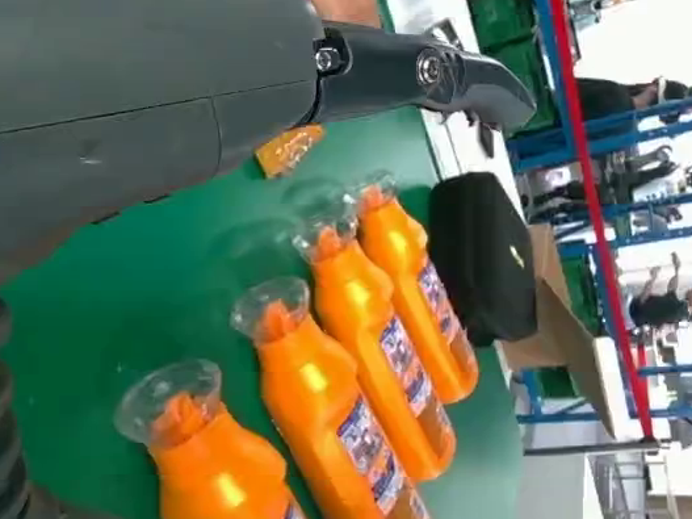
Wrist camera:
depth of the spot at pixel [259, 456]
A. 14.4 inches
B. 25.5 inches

A

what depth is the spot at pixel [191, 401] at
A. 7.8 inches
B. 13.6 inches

B

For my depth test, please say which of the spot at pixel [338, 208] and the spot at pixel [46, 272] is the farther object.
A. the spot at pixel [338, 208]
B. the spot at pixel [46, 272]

A

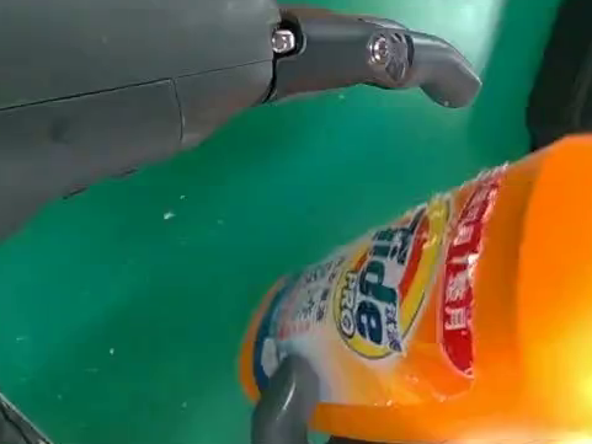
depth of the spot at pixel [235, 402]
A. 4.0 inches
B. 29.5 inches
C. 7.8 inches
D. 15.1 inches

D

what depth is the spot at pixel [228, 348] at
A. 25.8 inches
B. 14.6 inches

B

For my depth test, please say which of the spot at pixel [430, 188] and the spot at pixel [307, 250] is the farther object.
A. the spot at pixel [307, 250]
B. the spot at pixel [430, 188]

B

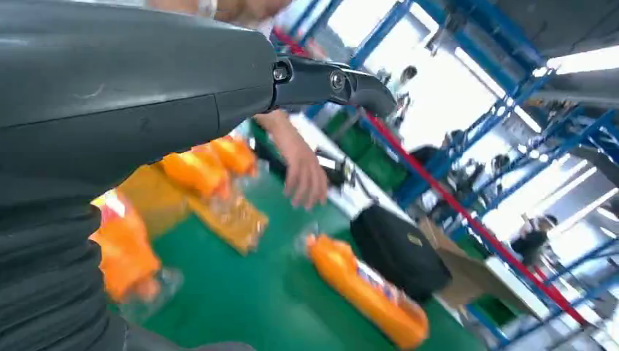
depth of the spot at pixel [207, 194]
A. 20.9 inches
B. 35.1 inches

A

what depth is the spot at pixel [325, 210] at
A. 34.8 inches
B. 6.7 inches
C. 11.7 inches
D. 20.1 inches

A

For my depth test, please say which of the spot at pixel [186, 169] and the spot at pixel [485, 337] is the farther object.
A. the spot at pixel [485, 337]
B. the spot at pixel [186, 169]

A

